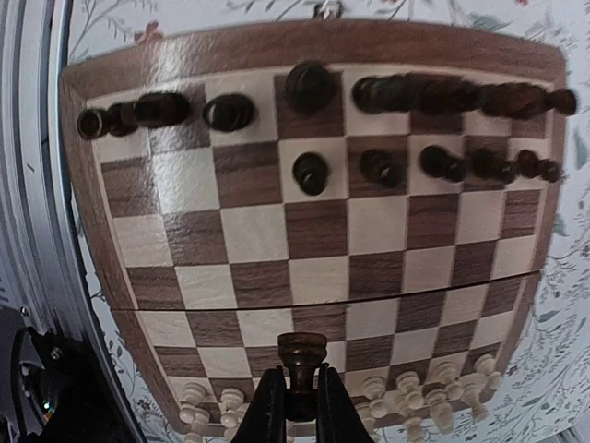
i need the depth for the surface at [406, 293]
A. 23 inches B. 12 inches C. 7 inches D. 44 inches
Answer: C
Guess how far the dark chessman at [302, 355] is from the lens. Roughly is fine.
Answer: 4 inches.
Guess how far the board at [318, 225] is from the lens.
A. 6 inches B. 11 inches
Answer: A
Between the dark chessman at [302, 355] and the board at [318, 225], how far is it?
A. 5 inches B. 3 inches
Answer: B
